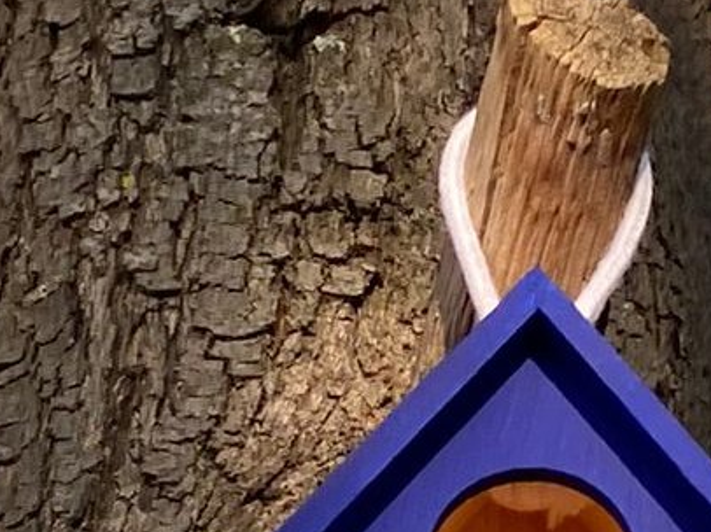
**Could you estimate how far the birdhouse roof at (643, 447) is from the camera, in centimetres?**
97.5 cm, roughly.

**From the camera, how far is the white rope at (475, 238), in centimetres?**
99.6 cm.

**Distance of the surface at (263, 431) from the lens, in centimetres?**
About 102.7 cm from the camera.

**Please verify whether the lens is less than 200 cm from the surface at (172, 412). (Y/N)**
Y

**If I'm looking through this camera, how far away is the surface at (202, 58), in centimetres?**
Approximately 107.3 cm.

**If you stretched a string from the birdhouse roof at (643, 447) straight to the white rope at (475, 238), how long would it be, in centimetres?**
That's roughly 6.6 cm.

**Report the depth value at the surface at (542, 144). Use centimetres.**
Looks like 97.6 cm.

**what's the real distance the surface at (202, 58) to the surface at (542, 144)
Use centimetres.**
I get 13.2 cm.

